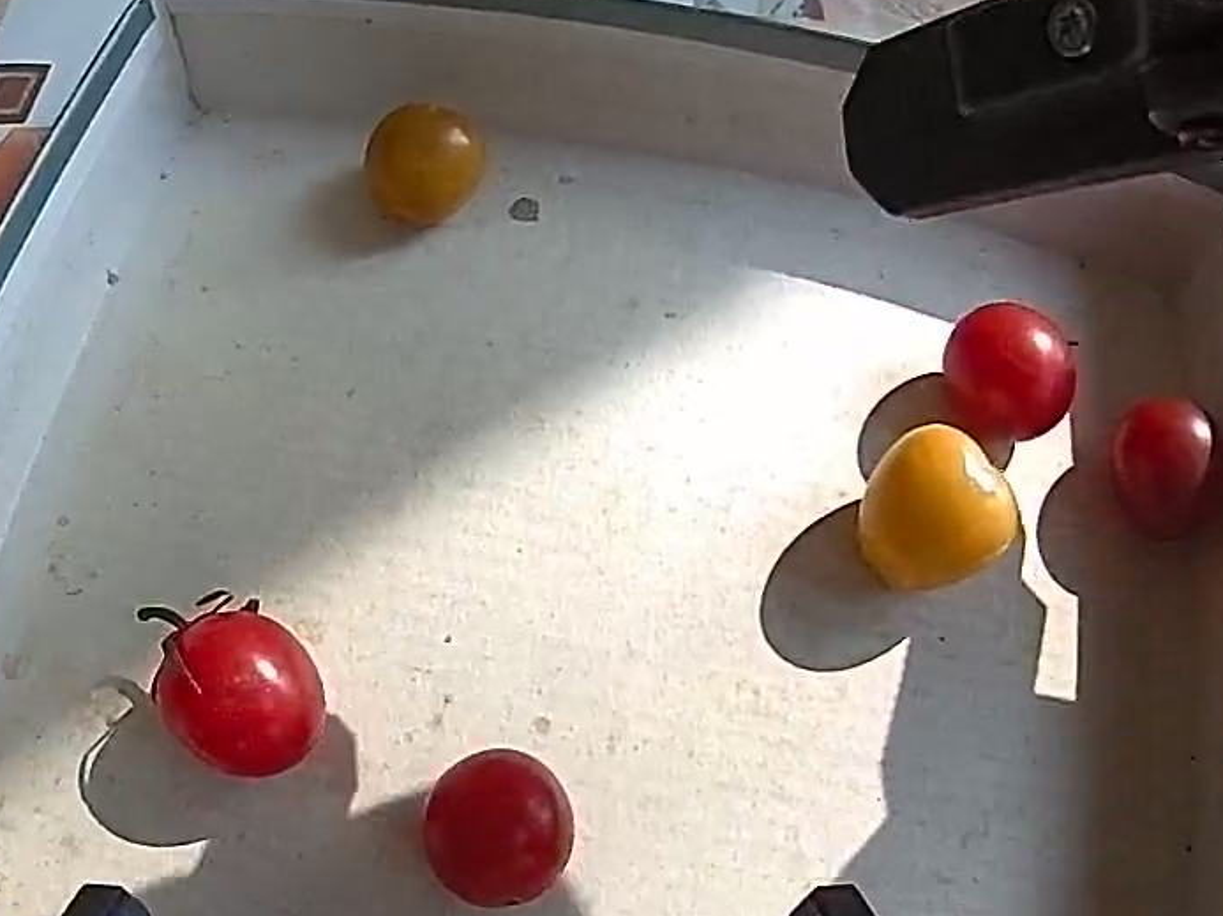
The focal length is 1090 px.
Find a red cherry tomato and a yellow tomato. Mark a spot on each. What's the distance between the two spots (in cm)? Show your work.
Red cherry tomato: at (502, 823), depth ≈ 13.6 cm
Yellow tomato: at (932, 512), depth ≈ 14.4 cm
Difference across the image ≈ 7.4 cm
Depth difference = 14.4 − 13.6 = 0.8 cm
Distance = √(difference across the image² + depth difference²) = √(7.4² + 0.8²) = 7.4 cm
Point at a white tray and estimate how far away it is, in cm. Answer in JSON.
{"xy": [540, 456], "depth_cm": 17.3}
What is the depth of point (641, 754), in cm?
15.5
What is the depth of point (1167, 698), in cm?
15.3
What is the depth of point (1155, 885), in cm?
14.4
